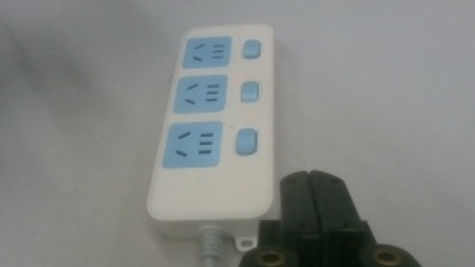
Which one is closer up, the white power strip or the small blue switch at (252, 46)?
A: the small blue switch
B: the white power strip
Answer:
B
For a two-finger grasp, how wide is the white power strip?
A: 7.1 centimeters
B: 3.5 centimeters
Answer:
A
